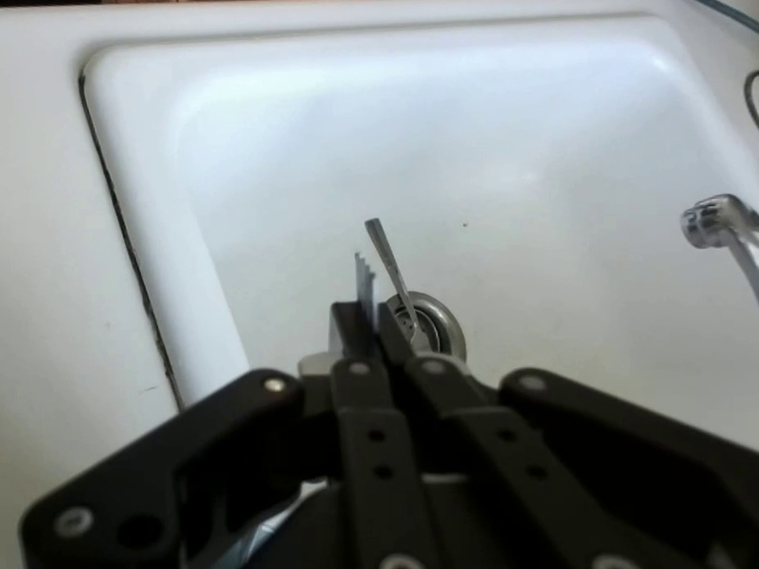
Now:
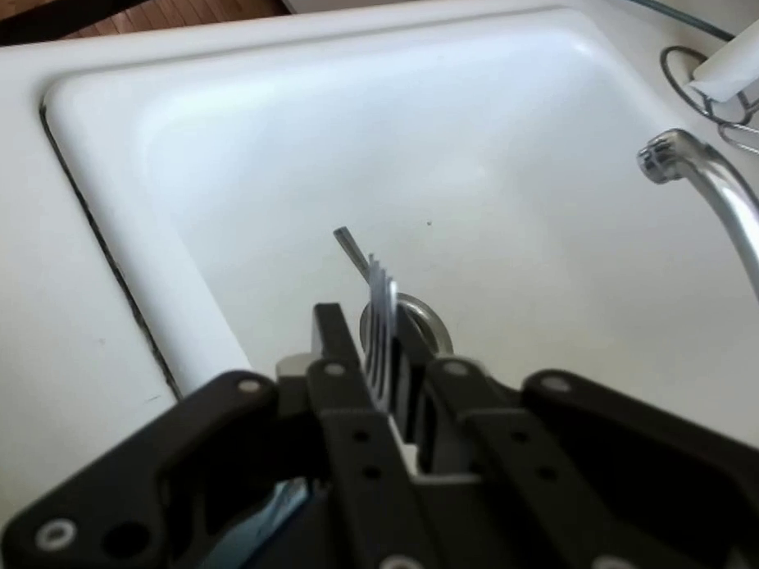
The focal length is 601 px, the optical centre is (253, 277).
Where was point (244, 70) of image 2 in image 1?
[292, 57]
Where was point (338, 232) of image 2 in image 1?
[369, 223]
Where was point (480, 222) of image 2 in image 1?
[519, 230]
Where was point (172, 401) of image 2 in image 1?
[170, 393]
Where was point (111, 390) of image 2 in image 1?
[112, 376]
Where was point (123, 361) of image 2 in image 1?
[127, 348]
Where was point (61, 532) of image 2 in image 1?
on the gripper
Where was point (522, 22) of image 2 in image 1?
[600, 28]
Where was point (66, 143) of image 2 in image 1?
[100, 118]
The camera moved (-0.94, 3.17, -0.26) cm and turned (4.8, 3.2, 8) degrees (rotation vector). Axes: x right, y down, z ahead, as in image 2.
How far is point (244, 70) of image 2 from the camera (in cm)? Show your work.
In image 1: (292, 57)
Lens distortion: small
With the camera's turn undone = (292, 57) rotated by (-4.8, -3.2, -8) degrees = (231, 112)
Shift in y = 112 - 70 = 42 px
Pixels from centre = 112 - 277 = -165 px
Depth = (focal length * move down - pixels from centre * move ahead) / shift = (601 * 3.17 - (-165) * (-0.26)) / 42 = (1905.17 - 42.9) / 42 = 1862.27 / 42 = 44.3 cm
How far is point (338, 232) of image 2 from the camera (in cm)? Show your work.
In image 1: (369, 223)
Lens distortion: small
With the camera's turn undone = (369, 223) rotated by (-4.8, -3.2, -8) degrees = (329, 261)
Shift in y = 261 - 232 = 29 px
Pixels from centre = 261 - 277 = -16 px
Depth = (focal length * move down - pixels from centre * move ahead) / shift = (601 * 3.17 - (-16) * (-0.26)) / 29 = (1905.17 - 4.16) / 29 = 1901.01 / 29 = 65.6 cm
